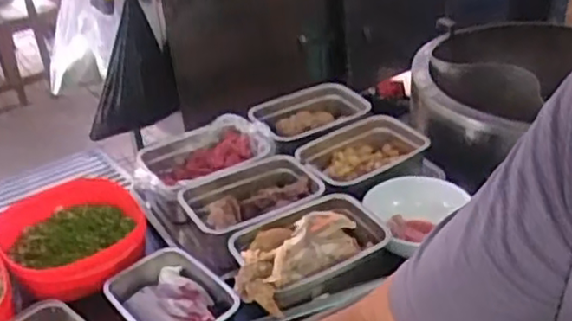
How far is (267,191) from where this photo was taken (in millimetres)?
1061

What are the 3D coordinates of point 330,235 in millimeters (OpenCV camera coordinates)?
(60, 102, 889)

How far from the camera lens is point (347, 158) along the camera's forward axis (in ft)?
3.692

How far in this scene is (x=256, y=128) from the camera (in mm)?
1159

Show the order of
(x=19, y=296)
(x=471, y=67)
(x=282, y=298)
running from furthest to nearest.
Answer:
(x=471, y=67) > (x=19, y=296) > (x=282, y=298)

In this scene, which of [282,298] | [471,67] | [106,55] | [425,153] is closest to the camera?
[282,298]

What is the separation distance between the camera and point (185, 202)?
40.28 inches

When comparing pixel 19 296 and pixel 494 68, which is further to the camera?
pixel 494 68

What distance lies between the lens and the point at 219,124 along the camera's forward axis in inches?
46.18

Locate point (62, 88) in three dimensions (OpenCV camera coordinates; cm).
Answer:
(-73.4, -23.5, 223.1)

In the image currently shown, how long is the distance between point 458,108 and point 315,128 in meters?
0.252

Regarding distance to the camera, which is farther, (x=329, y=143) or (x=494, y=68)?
(x=494, y=68)

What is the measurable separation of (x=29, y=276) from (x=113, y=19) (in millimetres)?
1147

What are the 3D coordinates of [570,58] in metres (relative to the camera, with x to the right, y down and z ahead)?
(0.570, -0.204, 1.327)

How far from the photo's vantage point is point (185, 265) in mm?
964

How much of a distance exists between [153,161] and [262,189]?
0.219 meters

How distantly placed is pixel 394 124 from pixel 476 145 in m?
0.143

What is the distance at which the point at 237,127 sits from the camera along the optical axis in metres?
1.171

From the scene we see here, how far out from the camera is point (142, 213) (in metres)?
1.120

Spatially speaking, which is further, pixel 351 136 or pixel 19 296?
pixel 351 136

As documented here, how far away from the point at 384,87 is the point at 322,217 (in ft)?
5.647

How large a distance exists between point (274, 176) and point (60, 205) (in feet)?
1.177

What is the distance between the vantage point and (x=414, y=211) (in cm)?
103.0
